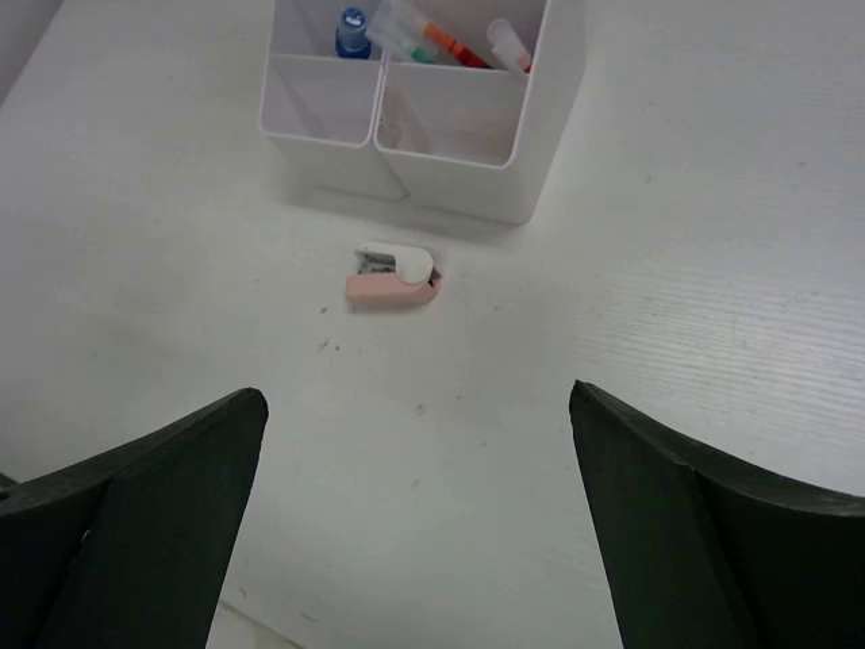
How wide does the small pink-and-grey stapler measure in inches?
2.2

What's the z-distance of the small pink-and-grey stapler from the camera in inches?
13.8

